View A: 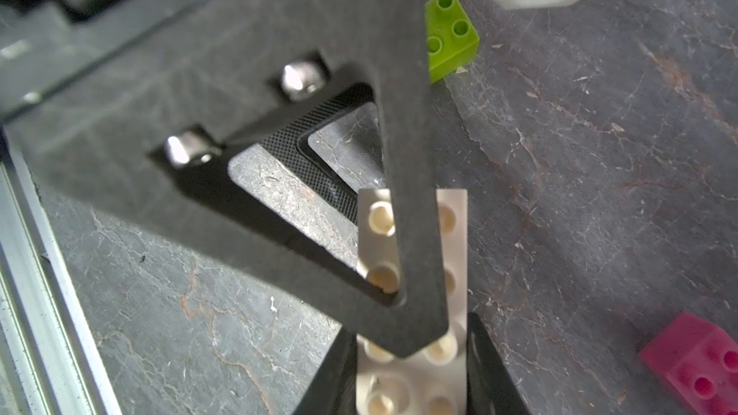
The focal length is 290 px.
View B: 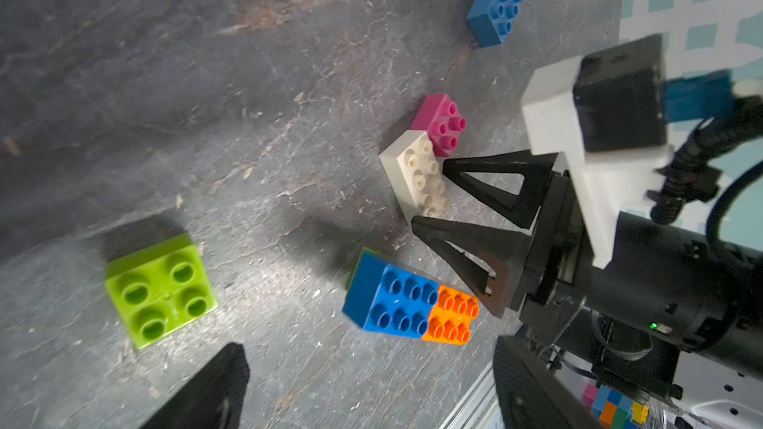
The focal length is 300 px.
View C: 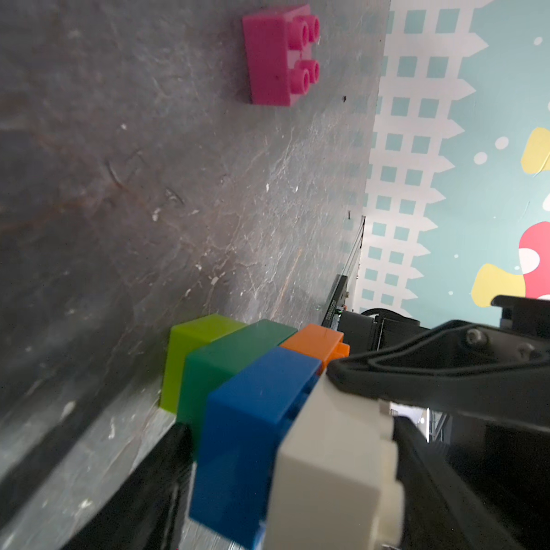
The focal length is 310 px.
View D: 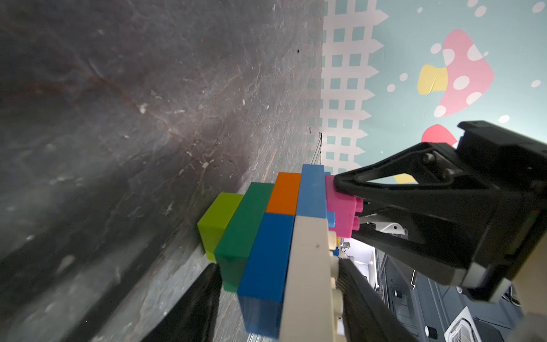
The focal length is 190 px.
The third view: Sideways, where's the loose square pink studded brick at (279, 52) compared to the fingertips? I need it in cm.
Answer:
0.3 centimetres to the left.
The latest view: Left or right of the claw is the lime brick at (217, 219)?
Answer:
Left, as far as I can tell.
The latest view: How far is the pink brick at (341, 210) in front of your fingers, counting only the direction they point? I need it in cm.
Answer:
About 5.1 centimetres.
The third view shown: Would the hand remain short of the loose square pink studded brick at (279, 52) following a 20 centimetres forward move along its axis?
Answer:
no
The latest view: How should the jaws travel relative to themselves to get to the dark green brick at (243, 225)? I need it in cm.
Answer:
The move is 2.0 centimetres to the left, 0.6 centimetres up and 2.6 centimetres forward.
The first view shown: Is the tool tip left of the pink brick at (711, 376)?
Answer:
yes
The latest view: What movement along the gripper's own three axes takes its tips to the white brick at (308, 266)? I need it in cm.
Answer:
You'd move 1.4 centimetres to the right, 1.1 centimetres up and 0.4 centimetres back.
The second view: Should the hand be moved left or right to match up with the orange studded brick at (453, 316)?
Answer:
I'd say right.
